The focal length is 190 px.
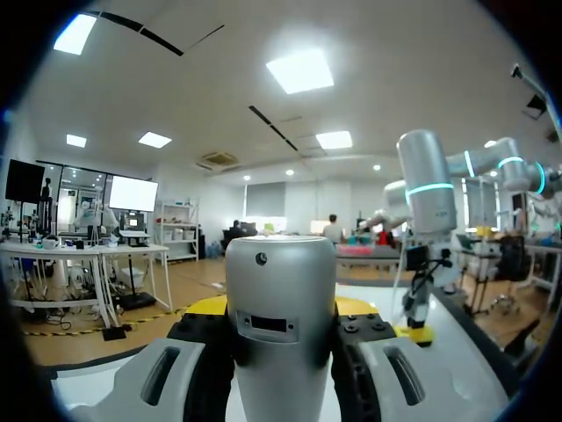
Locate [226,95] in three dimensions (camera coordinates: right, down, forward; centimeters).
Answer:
(-75.8, -158.8, 196.0)

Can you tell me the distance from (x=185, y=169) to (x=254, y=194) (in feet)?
7.619

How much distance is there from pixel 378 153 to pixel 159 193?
5.370 metres

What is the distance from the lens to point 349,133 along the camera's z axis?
2.913 m

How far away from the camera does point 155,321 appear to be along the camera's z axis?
1332mm

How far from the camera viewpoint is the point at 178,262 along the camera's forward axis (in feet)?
13.285

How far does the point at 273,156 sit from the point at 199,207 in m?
2.680

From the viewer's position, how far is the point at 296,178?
17.657ft

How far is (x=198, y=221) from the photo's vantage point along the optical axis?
16.669ft

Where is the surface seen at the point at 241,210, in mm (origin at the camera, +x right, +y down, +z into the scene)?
(-1524, -235, 6300)

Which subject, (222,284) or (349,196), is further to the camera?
(349,196)

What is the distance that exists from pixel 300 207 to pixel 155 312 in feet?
15.150

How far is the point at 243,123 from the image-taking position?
8.898 ft

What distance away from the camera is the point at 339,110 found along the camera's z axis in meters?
2.283

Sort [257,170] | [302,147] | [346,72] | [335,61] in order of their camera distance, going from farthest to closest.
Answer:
[257,170], [302,147], [346,72], [335,61]

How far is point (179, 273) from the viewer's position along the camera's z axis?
10.277 ft

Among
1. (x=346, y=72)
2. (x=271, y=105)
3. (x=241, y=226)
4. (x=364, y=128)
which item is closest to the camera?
(x=346, y=72)

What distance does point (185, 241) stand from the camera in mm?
4253

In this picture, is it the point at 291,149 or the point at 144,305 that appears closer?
the point at 144,305

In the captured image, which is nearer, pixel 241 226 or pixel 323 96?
pixel 323 96

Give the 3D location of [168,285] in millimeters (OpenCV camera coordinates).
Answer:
(-1247, 723, 1605)

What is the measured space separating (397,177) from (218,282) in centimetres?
528.6

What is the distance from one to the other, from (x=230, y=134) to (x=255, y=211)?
3.102 metres
